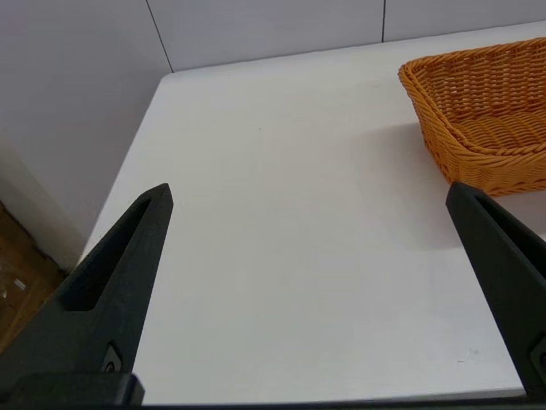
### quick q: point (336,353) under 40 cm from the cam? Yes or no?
Yes

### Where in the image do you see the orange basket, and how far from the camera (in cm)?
(532,108), 46 cm

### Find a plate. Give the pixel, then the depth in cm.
Not in view

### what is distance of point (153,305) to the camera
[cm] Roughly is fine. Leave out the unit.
34

